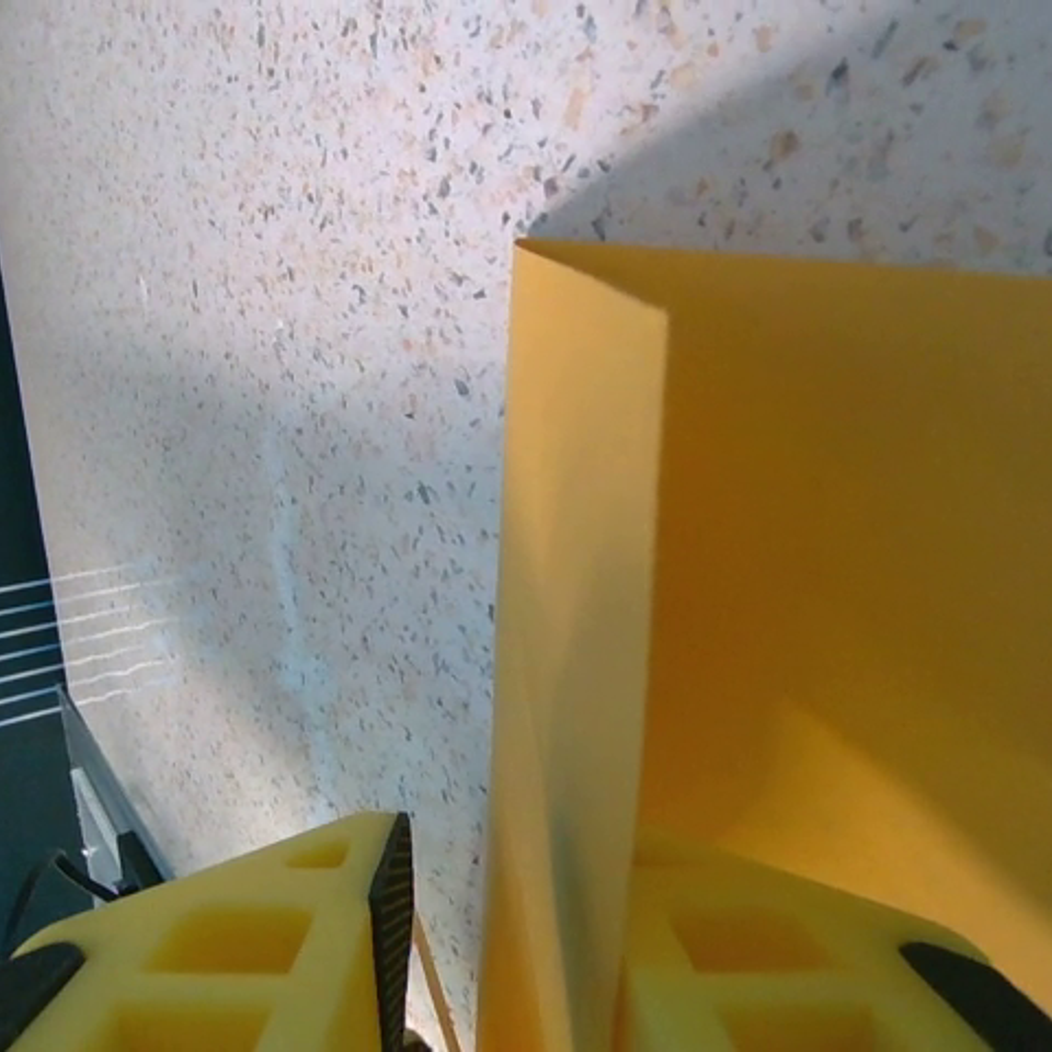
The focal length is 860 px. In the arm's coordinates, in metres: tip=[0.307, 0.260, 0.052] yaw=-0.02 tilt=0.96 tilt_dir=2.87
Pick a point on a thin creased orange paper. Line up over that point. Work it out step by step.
Thin creased orange paper: pixel (836, 568)
Where the gripper would land: (730, 743)
Offset right in the image ≈ 0.012 m
Offset up in the image ≈ 0.027 m
Image right, in the arm's axes = (cos(yaw), sin(yaw)) = (cos(-0.02), sin(-0.02)) = (1.000, -0.020)
Image up, in the arm's axes = (-sin(yaw), cos(yaw)) = (0.020, 1.000)
Move = offset right * image right + offset up * image up = 0.012 * (1.000, -0.020) + 0.027 * (0.020, 1.000) = (0.013, 0.027) m
Goal = tip + move = (0.307, 0.260) + (0.013, 0.027) = (0.320, 0.287) m
Length of the move = sqrt(0.013^2 + 0.027^2) = 0.030 m
Lined up already (within 0.02 m)? 0.030 >= 0.02, so no
